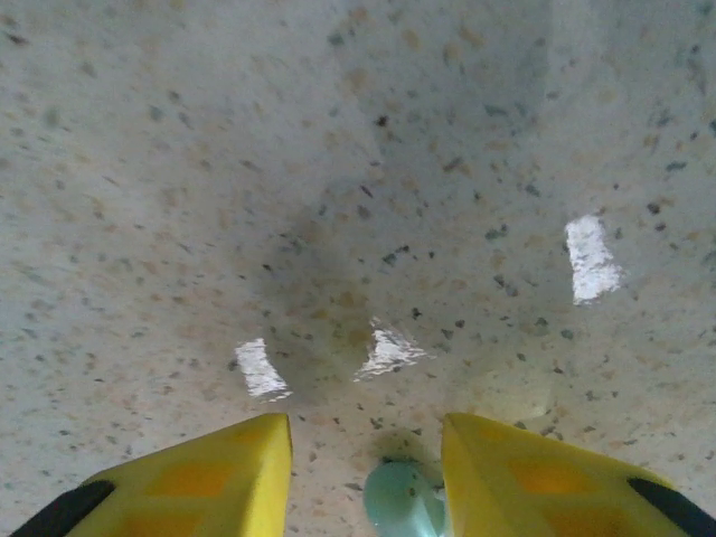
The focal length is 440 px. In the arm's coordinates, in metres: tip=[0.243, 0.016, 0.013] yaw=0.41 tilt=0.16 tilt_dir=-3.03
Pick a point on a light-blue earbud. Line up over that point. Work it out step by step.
Light-blue earbud: pixel (401, 501)
Spot straight below the gripper: (368, 422)
Gap right in the picture: about 0.007 m
Gap up in the picture: about -0.013 m
Picture right, in the arm's axes = (cos(yaw), sin(yaw)) = (cos(0.41), sin(0.41)) = (0.917, 0.399)
Picture up, in the arm's axes = (-sin(yaw), cos(yaw)) = (-0.399, 0.917)
Move = gap right * picture right + gap up * picture up = 0.007 * (0.917, 0.399) + (-0.013) * (-0.399, 0.917) = (0.012, -0.009) m
New position = tip + move = (0.243, 0.016) + (0.012, -0.009) = (0.255, 0.007) m
Distance to move = sqrt(0.012^2 + (-0.009)^2) = 0.015 m
Lined up before moving (within 0.02 m)? 0.015 < 0.02, so yes
